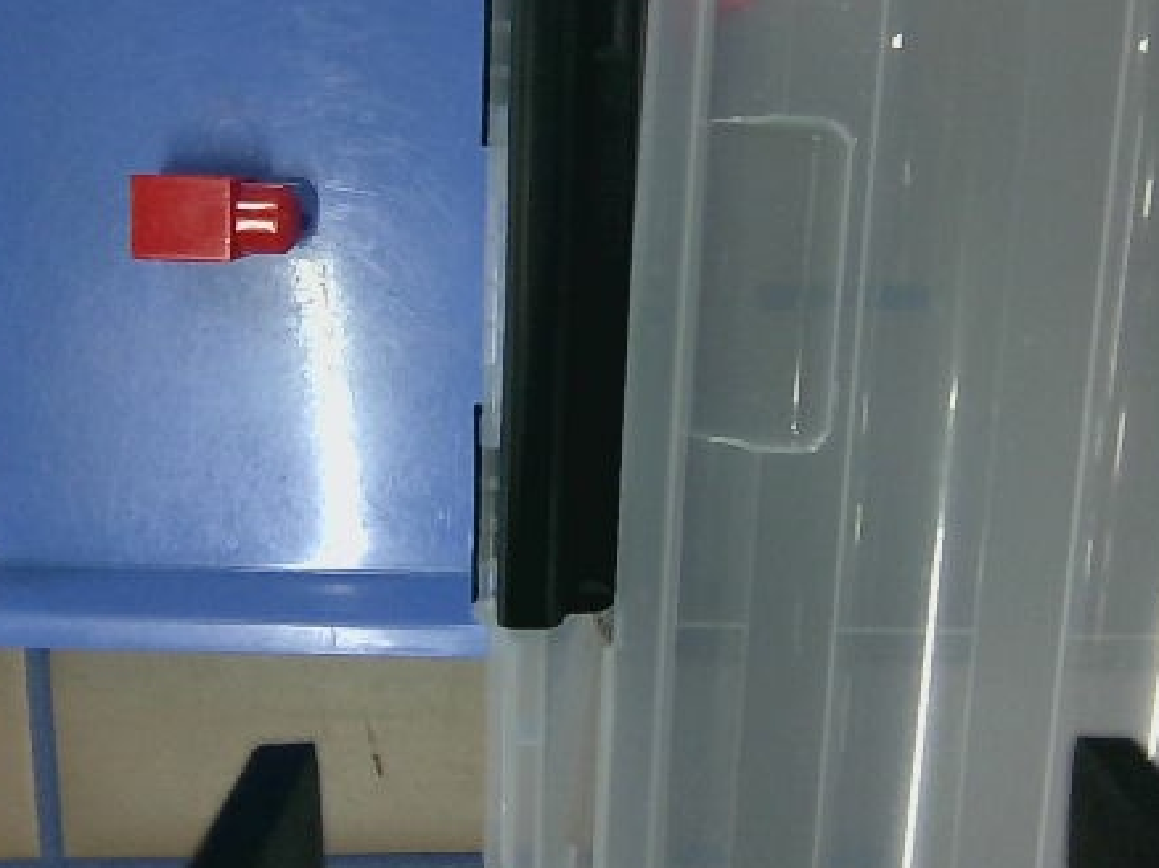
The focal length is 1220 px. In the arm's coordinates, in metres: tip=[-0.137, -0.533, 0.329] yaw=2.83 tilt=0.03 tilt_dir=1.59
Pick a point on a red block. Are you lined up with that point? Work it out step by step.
Red block: pixel (210, 215)
Spot straight below the gripper: (632, 353)
Error right in the image ≈ -0.152 m
Error up in the image ≈ 0.056 m
Image right, in the arm's axes = (cos(yaw), sin(yaw)) = (cos(2.83), sin(2.83)) = (-0.952, 0.307)
Image up, in the arm's axes = (-sin(yaw), cos(yaw)) = (-0.307, -0.952)
Move = error right · image right + error up · image up = -0.152 · (-0.952, 0.307) + 0.056 · (-0.307, -0.952) = (0.128, -0.100) m
New position = tip + move = (-0.137, -0.533) + (0.128, -0.100) = (-0.009, -0.633) m
Distance to move = √(0.128² + (-0.100)²) = 0.162 m
Lined up (within 0.02 m)? 0.162 ≥ 0.02, so no
